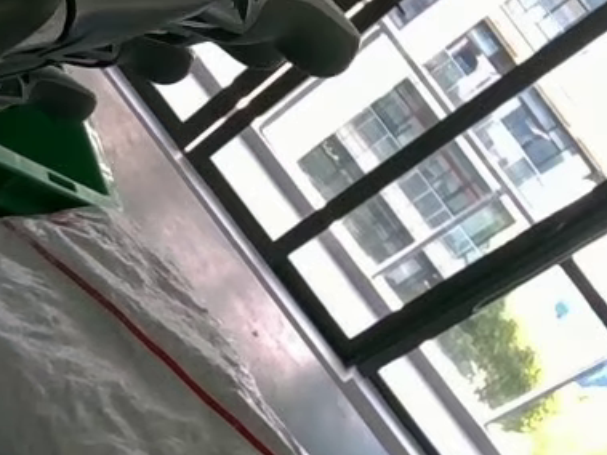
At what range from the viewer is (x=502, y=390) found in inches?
125.38

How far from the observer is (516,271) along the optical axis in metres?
3.061

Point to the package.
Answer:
(132,426)

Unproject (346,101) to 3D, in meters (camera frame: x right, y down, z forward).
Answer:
(0.168, -0.529, 3.071)

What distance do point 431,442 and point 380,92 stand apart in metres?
1.579

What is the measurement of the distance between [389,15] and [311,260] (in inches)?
42.43

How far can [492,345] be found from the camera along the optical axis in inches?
124.50

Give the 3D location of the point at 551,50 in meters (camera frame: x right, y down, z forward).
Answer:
(0.924, -0.670, 2.915)

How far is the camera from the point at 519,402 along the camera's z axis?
3.180m

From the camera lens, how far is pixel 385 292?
3181 millimetres

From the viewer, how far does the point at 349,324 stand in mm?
3229

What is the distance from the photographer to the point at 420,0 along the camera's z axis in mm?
2963

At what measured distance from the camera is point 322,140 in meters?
3.113

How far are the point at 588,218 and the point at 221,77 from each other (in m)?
1.603

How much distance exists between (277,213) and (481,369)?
1.116 meters
